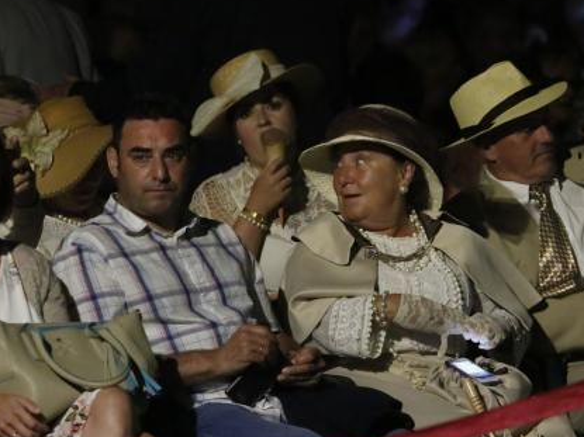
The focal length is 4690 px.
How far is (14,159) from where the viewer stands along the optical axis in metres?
14.1

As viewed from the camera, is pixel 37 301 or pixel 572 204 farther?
pixel 572 204

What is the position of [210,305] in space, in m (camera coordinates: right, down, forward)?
(-0.23, 0.24, 13.18)

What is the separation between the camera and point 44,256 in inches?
511

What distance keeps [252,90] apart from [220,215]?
438mm

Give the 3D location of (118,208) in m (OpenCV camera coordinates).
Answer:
(-0.49, -0.03, 13.27)

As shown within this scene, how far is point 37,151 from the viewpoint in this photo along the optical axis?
14194 mm

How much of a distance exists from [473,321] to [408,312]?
0.28 metres

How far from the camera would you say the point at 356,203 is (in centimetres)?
1365

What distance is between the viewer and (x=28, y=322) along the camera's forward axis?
12493 mm

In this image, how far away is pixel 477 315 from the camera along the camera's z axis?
13611 mm

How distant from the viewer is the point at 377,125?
45.1 feet

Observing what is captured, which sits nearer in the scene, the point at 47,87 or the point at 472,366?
the point at 472,366

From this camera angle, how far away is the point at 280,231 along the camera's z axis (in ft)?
47.2

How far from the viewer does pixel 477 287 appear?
13.9 metres

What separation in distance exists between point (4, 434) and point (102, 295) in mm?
1144

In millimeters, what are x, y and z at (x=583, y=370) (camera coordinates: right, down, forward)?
(895, 467, 14403)

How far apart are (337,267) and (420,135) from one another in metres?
0.59

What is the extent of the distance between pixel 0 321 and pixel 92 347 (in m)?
0.41

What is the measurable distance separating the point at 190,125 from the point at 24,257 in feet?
6.89

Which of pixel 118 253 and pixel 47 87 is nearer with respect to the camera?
pixel 118 253
